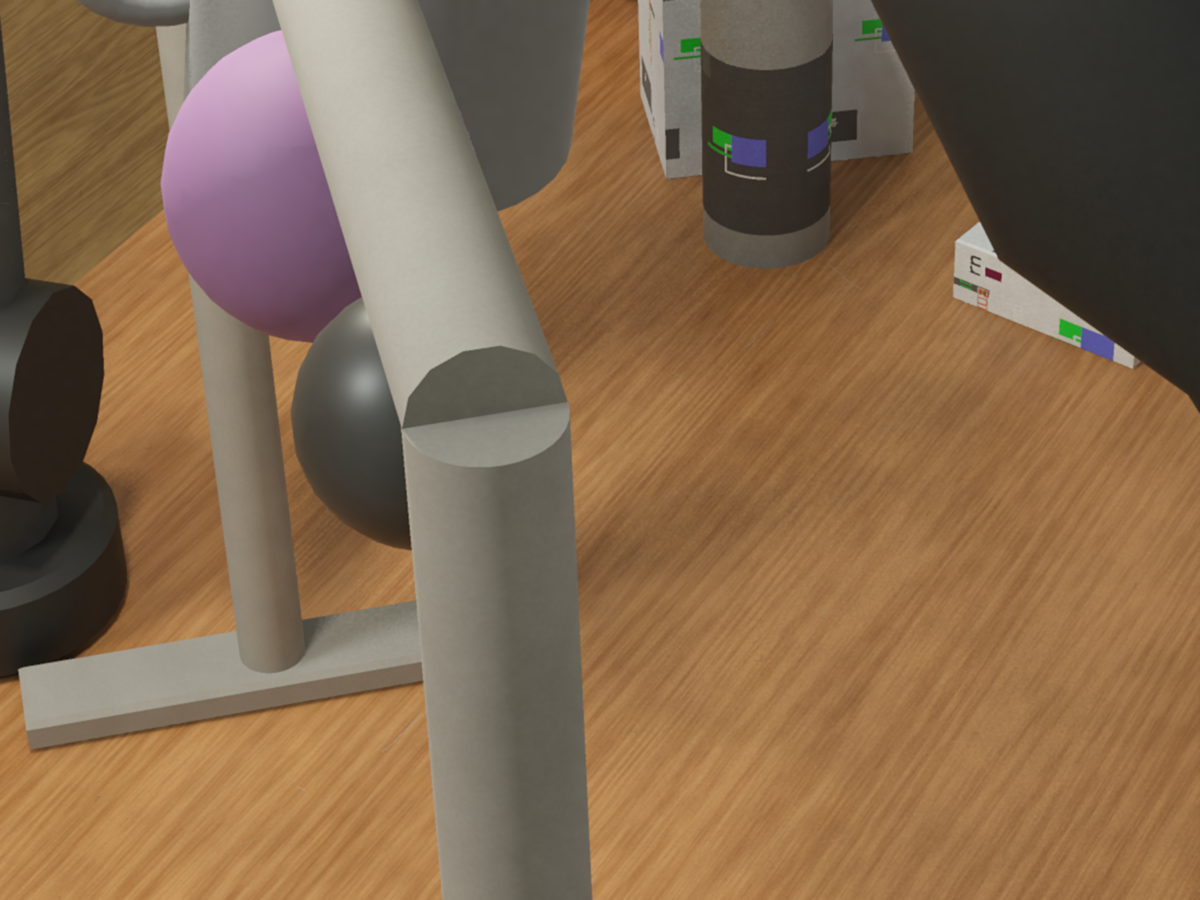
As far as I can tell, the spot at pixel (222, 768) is 38.9 inches from the camera.
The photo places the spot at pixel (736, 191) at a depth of 46.5 inches.
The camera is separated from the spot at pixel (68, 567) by 40.0 inches.
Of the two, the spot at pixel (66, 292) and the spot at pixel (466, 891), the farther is the spot at pixel (66, 292).
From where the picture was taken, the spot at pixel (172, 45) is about 34.2 inches away.
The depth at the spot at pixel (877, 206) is 48.4 inches.
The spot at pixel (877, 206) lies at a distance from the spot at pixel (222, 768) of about 15.0 inches.
